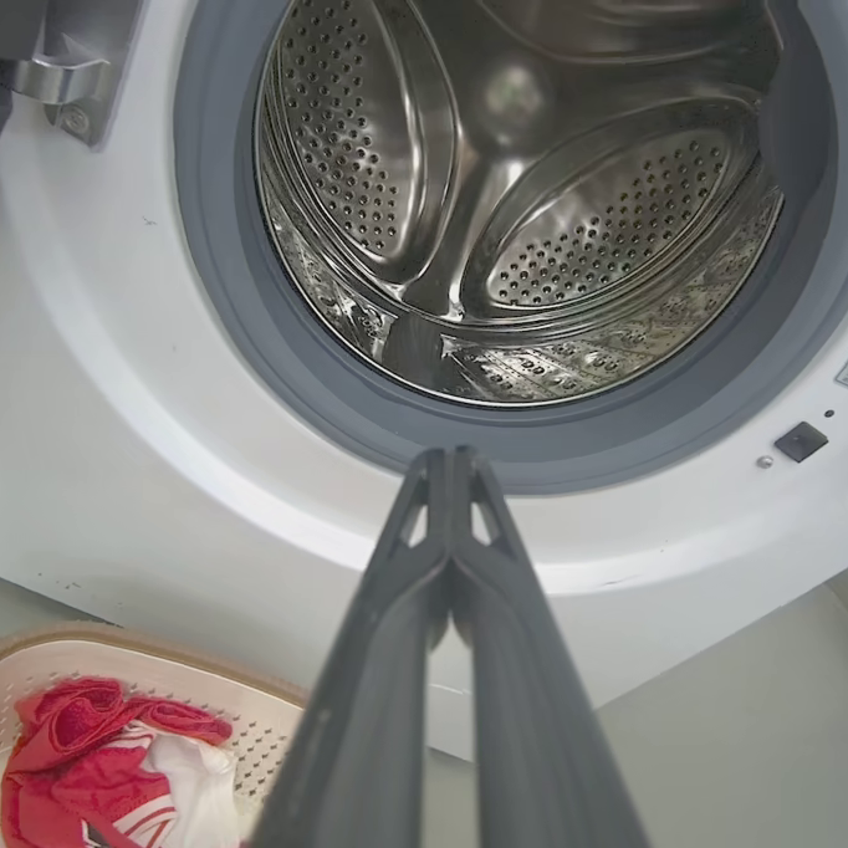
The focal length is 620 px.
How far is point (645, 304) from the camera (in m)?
0.690
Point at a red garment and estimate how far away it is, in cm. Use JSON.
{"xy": [83, 806], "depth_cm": 38.8}
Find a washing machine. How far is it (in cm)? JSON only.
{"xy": [194, 312], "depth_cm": 33.8}
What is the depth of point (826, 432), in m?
0.353
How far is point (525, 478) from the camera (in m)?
0.390
